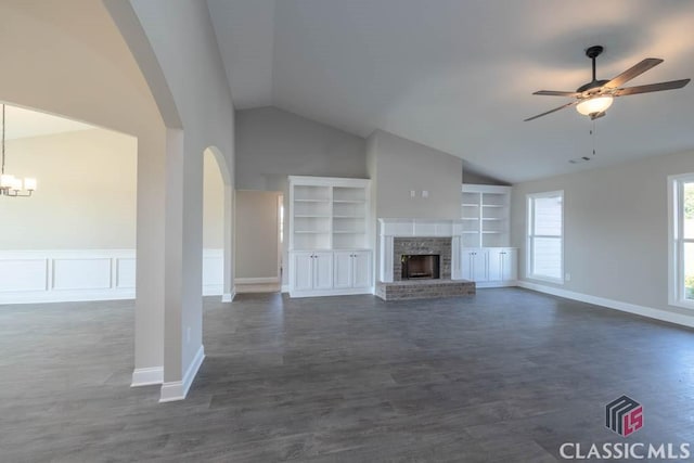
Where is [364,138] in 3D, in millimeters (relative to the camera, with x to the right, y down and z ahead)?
(413, -2153, 7270)

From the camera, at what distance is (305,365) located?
3.20 meters

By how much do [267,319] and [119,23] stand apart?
4.05m

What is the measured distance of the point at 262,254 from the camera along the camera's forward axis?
26.2ft

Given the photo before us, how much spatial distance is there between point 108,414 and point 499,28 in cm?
478

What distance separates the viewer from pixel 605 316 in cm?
509

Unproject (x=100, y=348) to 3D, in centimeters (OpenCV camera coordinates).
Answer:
(-284, 135, 363)

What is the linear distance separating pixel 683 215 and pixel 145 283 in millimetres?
7170

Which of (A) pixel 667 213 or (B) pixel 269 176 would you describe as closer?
(A) pixel 667 213

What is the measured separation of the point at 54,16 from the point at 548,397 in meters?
4.53

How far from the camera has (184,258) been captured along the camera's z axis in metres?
2.66

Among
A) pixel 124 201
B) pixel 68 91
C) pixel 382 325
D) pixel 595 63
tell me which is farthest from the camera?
pixel 124 201

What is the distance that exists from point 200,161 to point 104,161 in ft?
14.2

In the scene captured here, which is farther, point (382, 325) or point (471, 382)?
point (382, 325)

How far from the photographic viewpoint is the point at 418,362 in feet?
10.7

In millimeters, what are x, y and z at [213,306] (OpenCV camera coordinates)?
(-2369, 1323, 5570)

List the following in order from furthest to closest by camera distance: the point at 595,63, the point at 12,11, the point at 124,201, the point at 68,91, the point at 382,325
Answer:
1. the point at 124,201
2. the point at 382,325
3. the point at 595,63
4. the point at 68,91
5. the point at 12,11

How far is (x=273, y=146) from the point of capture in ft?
22.4

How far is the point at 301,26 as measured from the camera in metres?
3.83

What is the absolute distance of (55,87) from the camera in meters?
2.50

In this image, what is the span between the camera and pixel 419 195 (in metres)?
6.81

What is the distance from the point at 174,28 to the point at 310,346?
328cm

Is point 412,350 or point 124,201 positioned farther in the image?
point 124,201
